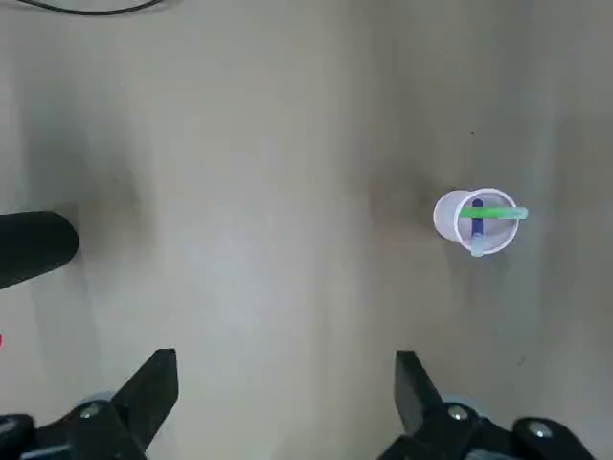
[request] Give the depth of the spot at pixel (308,105) relative to the camera. Reply in plain English.
[reply] The distance between the camera and the spot at pixel (308,105) comes out to 22.6 inches.
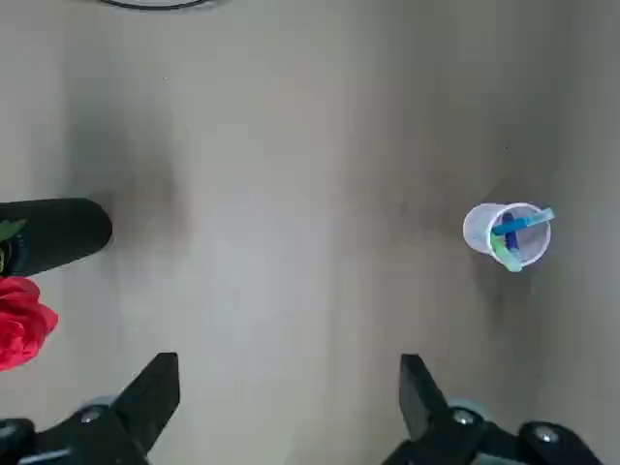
[request] Give the depth of the spot at pixel (384,386) relative to the camera. Reply in plain English.
[reply] The distance between the camera and the spot at pixel (384,386) comes out to 25.7 inches.
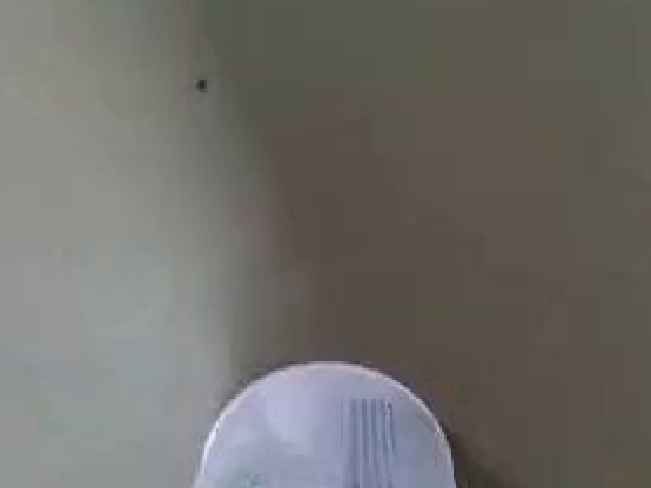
[request] Give the depth of the spot at pixel (584,341) relative to the camera. Reply in plain English.
[reply] The distance between the camera and the spot at pixel (584,341) comes out to 11.1 inches.
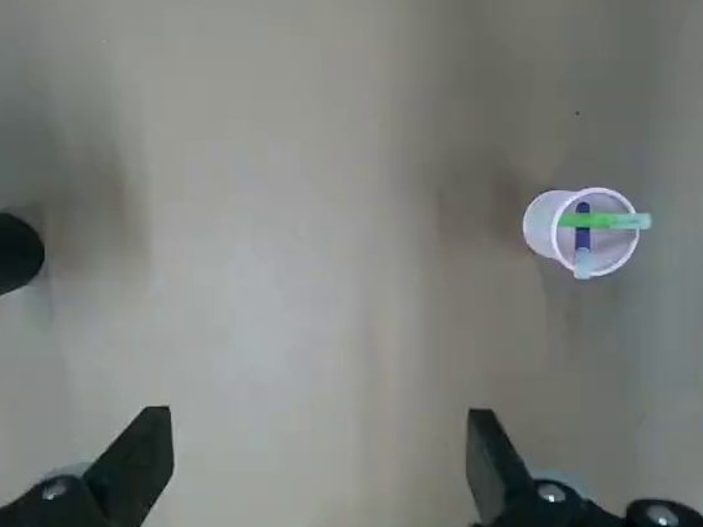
[request] Give the depth of the blue pen near (583,241) relative to the camera. Reply in plain English.
[reply] The distance between the camera and the blue pen near (583,241) comes out to 21.5 inches.
